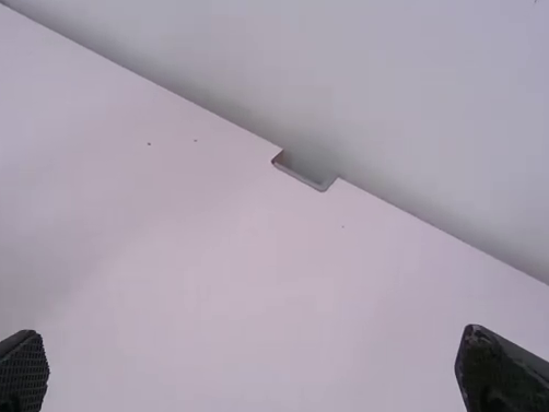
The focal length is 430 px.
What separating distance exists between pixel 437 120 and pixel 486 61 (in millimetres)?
61

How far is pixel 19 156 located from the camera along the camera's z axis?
15.49 inches

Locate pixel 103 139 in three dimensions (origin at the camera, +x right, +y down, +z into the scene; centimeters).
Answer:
(-17.6, -6.9, 42.9)

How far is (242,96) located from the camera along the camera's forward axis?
1.568 ft

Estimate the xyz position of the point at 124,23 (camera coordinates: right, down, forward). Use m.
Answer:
(-0.188, -0.228, 0.516)

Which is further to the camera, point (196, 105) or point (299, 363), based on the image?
point (196, 105)

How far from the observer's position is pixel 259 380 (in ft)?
0.934

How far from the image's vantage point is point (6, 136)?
1.349 ft

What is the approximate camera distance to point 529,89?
32.0cm

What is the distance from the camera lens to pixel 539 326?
35.0 cm

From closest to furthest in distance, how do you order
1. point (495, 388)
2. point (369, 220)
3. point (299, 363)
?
point (495, 388), point (299, 363), point (369, 220)

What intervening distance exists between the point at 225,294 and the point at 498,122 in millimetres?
252

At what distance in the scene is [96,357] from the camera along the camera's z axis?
27.7 centimetres

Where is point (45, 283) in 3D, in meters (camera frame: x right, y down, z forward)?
(-0.170, 0.058, 0.308)

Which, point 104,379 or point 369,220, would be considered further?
point 369,220

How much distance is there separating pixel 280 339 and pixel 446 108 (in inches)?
9.05

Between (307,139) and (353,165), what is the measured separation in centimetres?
5.6

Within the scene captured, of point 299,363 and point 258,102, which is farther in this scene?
point 258,102

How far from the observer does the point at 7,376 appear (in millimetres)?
79

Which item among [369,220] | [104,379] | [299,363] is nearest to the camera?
[104,379]

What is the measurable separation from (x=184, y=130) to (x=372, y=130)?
19.6cm

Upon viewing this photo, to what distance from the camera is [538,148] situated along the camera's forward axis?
1.116ft

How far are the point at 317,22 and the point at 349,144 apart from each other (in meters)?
0.122
